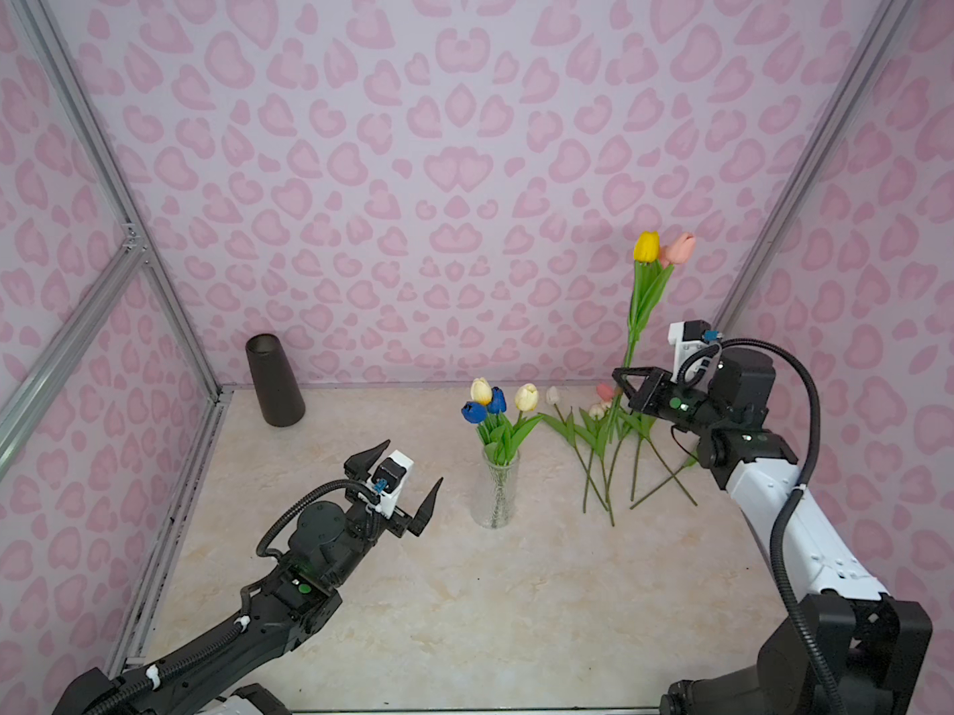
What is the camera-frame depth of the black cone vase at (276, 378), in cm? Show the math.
Actual span ≈ 22.2 cm
Edge pixels: (262, 331), (289, 426)
Span in the image = √((289 − 262)² + (426 − 331)²) = 99 px
Focal length ≈ 500 px
Depth = focal length × actual span / span in the image = 500 × 22.2 / 99 = 112.1 cm
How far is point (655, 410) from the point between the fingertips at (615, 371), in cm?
10.5
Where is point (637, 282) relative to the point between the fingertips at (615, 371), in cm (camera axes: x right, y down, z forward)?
1.7, -13.2, -4.3
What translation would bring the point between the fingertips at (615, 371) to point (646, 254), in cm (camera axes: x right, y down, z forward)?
2.3, -16.7, -6.2
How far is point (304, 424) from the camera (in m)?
1.15
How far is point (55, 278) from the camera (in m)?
0.76
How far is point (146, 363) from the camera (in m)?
1.00
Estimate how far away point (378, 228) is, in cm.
96.3
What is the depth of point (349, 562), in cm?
64.0
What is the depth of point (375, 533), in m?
0.66
